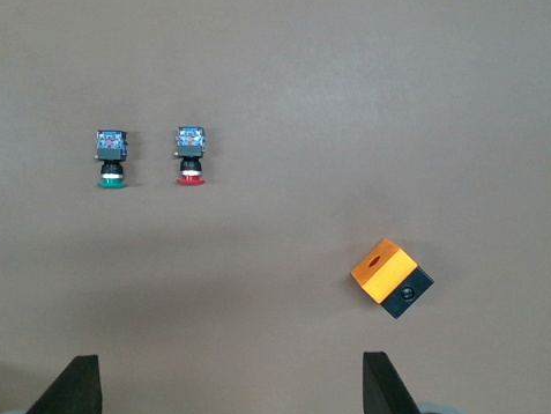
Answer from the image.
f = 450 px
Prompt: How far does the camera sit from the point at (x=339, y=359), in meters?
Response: 0.684 m

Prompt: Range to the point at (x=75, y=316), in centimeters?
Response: 66.2 cm

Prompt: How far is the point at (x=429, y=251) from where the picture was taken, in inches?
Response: 26.2 in

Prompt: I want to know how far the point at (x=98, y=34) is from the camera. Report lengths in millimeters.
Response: 609 mm

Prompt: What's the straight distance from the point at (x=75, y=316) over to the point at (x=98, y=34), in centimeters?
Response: 41.2 cm

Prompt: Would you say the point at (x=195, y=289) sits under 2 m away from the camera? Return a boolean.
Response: True

